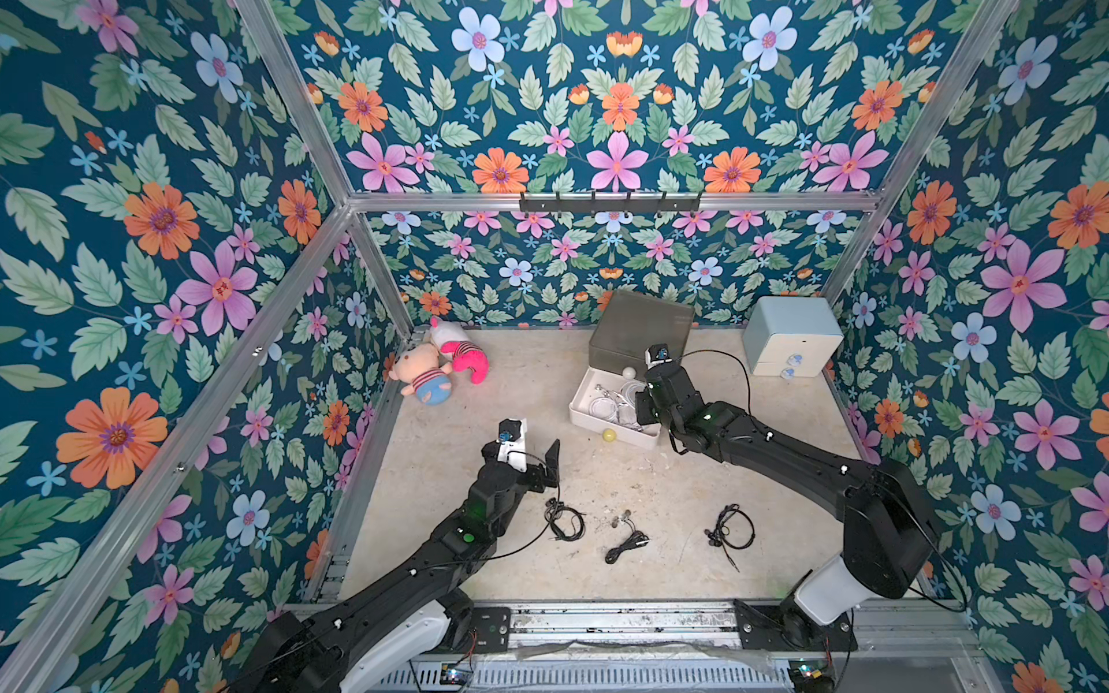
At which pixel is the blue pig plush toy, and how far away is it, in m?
(417, 364), 1.052 m
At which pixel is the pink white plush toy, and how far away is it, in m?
(453, 342), 1.062 m
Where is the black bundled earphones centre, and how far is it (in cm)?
(637, 537), 84.9 cm
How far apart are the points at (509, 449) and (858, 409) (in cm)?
89.4
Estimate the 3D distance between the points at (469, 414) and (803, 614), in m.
0.785
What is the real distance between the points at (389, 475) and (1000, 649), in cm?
118.5
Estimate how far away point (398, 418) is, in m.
1.046
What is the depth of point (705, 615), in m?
0.770
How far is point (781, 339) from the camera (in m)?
1.012
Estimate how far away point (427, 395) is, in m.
1.013
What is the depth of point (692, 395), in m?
0.664
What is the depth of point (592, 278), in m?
1.140
